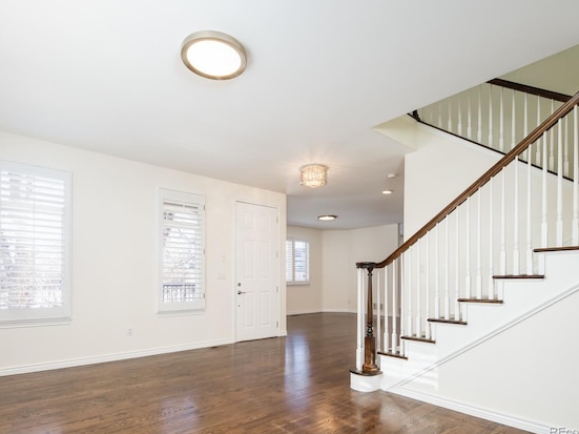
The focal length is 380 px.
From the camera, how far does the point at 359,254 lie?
36.6 ft

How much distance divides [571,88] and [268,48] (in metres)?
3.77

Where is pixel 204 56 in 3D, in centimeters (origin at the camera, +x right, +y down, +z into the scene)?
(-58, -109, 252)

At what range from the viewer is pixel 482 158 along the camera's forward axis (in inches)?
155

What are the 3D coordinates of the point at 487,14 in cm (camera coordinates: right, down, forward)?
(114, -117, 219)

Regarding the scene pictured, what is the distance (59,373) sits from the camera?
13.3 ft

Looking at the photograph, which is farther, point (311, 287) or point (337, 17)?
point (311, 287)

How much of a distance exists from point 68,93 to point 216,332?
4.00 m

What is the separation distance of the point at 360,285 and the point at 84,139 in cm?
350

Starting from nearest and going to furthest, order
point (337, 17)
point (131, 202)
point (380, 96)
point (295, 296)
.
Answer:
point (337, 17)
point (380, 96)
point (131, 202)
point (295, 296)

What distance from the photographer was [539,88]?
4.04 metres

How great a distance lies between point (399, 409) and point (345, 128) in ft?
8.69

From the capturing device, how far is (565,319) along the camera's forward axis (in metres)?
2.55

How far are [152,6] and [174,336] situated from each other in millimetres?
4407

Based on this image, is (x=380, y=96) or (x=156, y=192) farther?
(x=156, y=192)

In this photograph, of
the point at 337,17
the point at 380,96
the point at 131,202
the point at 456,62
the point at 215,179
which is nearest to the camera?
the point at 337,17

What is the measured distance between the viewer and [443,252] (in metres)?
4.03

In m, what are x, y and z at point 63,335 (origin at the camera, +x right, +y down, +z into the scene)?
(-2.64, 1.39, 4.32)

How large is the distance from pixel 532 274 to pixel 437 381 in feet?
3.93

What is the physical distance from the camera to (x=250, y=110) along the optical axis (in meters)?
3.49

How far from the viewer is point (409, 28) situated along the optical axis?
92.0 inches

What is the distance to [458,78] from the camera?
2.93 m

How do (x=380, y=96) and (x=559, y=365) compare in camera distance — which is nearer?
(x=559, y=365)
